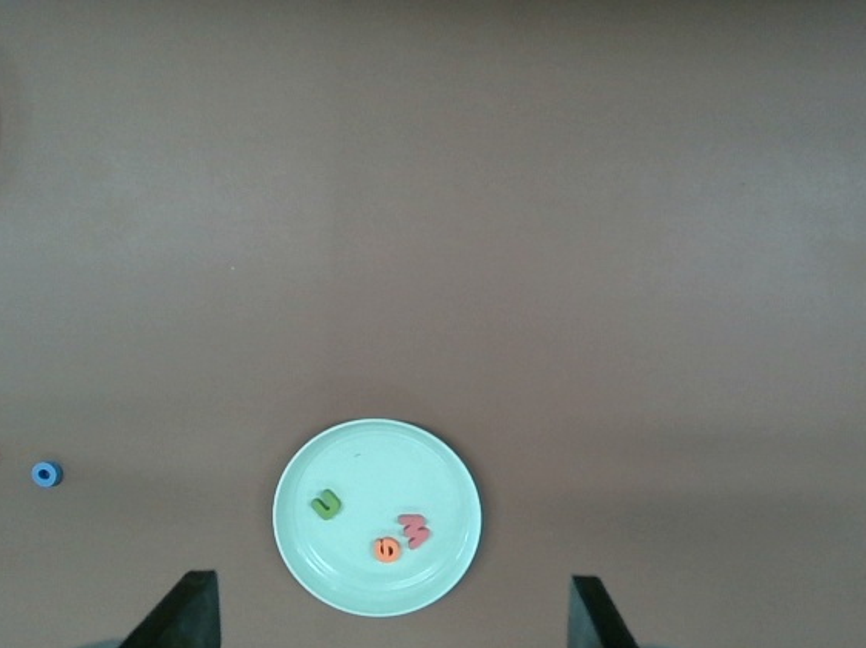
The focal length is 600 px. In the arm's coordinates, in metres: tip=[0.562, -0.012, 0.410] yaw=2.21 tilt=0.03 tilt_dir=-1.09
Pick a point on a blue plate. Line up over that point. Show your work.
Blue plate: at (389, 470)
Going straight down, the gripper lands at: (434, 386)
Gap right in the picture ~ -0.044 m
Gap up in the picture ~ -0.081 m
Picture right, in the arm's axes = (cos(yaw), sin(yaw)) = (cos(2.21), sin(2.21)) = (-0.597, 0.803)
Picture up, in the arm's axes = (-sin(yaw), cos(yaw)) = (-0.803, -0.597)
Move = gap right * picture right + gap up * picture up = -0.044 * (-0.597, 0.803) + (-0.081) * (-0.803, -0.597) = (0.091, 0.013) m
Goal = tip + move = (0.562, -0.012) + (0.091, 0.013) = (0.653, 0.001) m
Length of the move = sqrt(0.091**2 + 0.013**2) = 0.092 m
Lined up before the move (within 0.02 m)? 0.092 >= 0.02, so no
